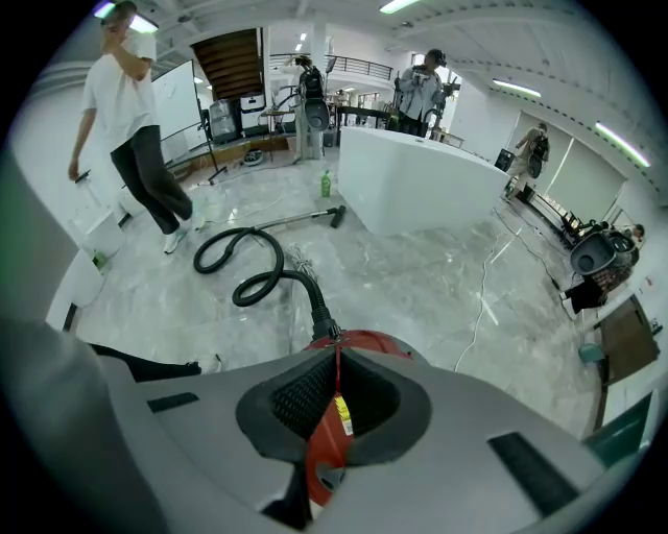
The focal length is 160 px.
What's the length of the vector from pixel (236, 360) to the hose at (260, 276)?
Straight line: 40.4 cm.
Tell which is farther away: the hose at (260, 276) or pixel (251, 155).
Pixel (251, 155), by depth.
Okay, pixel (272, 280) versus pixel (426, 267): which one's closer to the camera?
I'd say pixel (272, 280).
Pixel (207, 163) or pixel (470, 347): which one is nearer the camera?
Pixel (470, 347) sits closer.
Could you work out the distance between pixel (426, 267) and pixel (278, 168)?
220.1 cm
